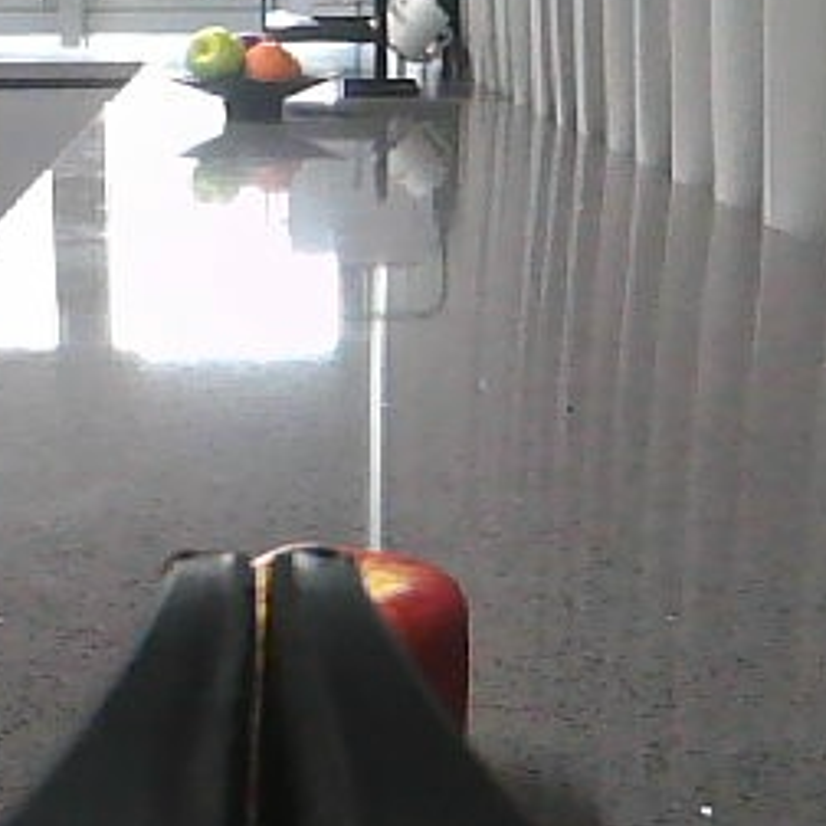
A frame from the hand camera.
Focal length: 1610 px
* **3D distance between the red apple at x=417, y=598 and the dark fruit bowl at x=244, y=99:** 200.1cm
